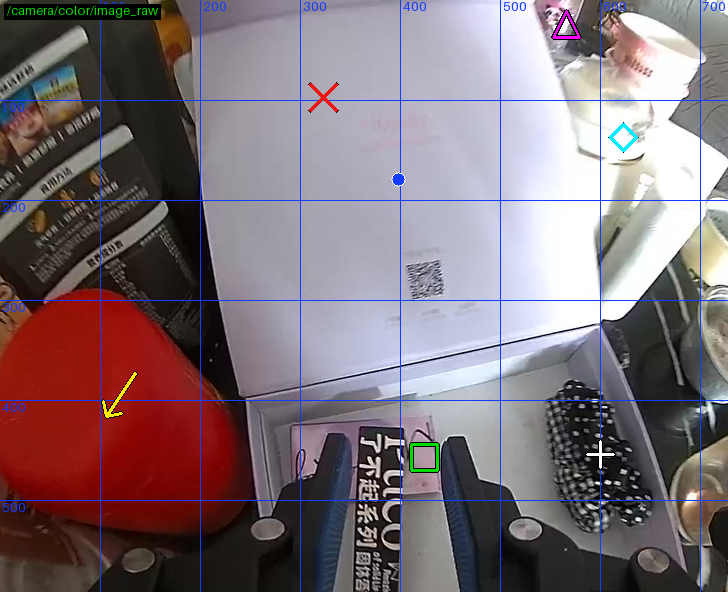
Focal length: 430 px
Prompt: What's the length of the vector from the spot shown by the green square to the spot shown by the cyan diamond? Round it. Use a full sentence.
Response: From the spot shown by the green square to the spot shown by the cyan diamond it is 24 cm.

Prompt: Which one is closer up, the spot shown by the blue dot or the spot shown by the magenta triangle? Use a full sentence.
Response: The spot shown by the blue dot and the spot shown by the magenta triangle differ in depth, and the closer of them is the spot shown by the blue dot.

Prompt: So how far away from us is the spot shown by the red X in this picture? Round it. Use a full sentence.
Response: The spot shown by the red X is at a depth of 23 cm.

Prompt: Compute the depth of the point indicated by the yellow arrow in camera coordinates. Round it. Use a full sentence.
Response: Judging by eye, the point indicated by the yellow arrow is 13 cm from the camera.

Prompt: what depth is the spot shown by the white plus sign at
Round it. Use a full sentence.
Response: Looking through the camera, the spot shown by the white plus sign is about 21 cm away.

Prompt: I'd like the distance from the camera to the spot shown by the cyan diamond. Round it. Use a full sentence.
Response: The spot shown by the cyan diamond sits 22 cm from the camera.

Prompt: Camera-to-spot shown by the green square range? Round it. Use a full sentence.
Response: The camera is separated from the spot shown by the green square by 25 cm.

